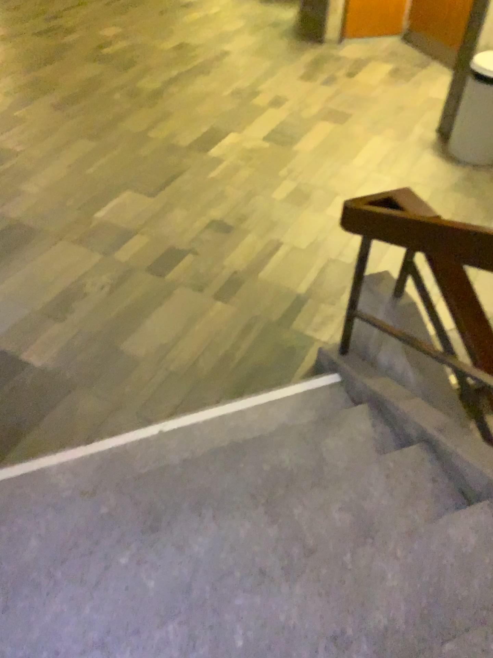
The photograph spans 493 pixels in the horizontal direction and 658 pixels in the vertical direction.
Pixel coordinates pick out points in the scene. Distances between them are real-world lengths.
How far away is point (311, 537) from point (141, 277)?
6.83 ft

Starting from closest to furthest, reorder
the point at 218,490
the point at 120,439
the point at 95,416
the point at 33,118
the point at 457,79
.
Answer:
the point at 218,490, the point at 120,439, the point at 95,416, the point at 457,79, the point at 33,118

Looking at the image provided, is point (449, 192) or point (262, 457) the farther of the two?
point (449, 192)

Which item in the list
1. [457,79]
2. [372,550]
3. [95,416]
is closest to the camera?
[372,550]

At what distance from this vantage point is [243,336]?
3031 mm

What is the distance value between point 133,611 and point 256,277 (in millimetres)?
2179

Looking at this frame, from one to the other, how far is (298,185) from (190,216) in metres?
0.92

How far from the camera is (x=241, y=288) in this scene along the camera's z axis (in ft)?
10.9

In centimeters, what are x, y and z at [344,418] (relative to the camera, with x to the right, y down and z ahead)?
(43, 42, 239)

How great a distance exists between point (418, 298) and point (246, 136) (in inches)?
117

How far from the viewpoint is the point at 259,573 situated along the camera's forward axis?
1.65 meters

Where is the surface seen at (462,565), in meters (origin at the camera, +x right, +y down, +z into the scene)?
(0.62, 0.69, 1.55)

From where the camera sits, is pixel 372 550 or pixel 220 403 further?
pixel 220 403

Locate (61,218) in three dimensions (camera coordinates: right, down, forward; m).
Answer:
(-1.29, -0.73, 3.83)

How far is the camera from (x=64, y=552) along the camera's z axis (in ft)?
5.88

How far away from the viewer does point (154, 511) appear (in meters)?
1.95

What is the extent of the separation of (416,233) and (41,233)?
2.73 m

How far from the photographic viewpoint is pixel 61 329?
3037mm

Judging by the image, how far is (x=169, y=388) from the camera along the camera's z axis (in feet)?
9.05

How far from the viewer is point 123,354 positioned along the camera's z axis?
2.91 metres

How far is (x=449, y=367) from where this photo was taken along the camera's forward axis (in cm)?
191

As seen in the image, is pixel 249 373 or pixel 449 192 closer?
pixel 249 373

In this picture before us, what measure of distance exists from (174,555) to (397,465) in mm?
874
